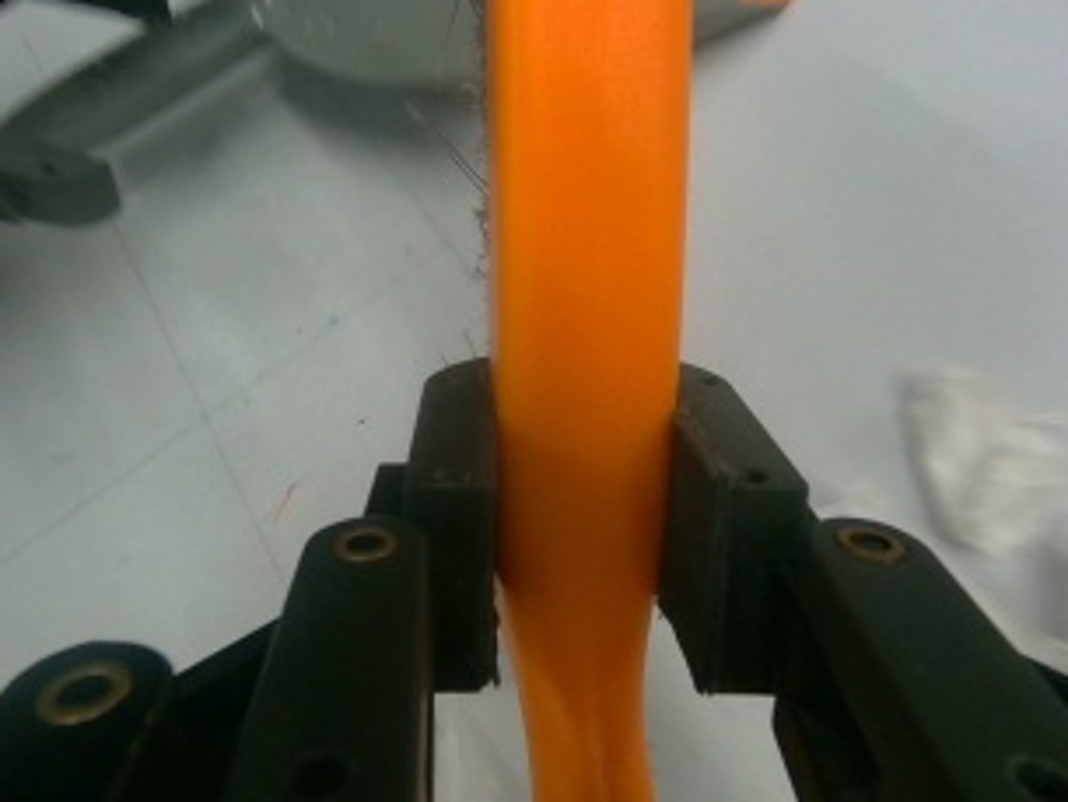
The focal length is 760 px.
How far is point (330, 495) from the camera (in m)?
0.21
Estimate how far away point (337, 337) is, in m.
0.23
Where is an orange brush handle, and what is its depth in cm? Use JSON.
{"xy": [590, 19], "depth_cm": 7.9}
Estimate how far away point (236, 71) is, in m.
0.28
